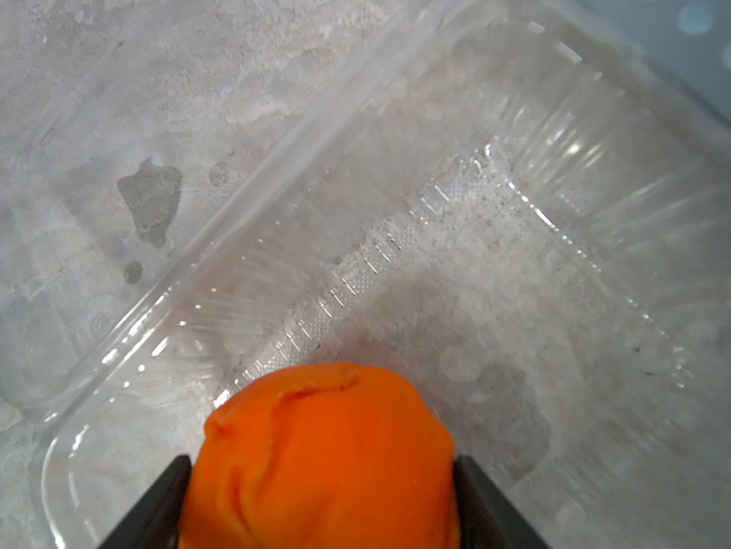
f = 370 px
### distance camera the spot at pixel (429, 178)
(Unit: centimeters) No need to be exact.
12

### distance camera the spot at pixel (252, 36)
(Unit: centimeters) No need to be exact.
13

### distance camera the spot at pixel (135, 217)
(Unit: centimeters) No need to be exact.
14

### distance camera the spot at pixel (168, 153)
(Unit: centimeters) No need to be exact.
14

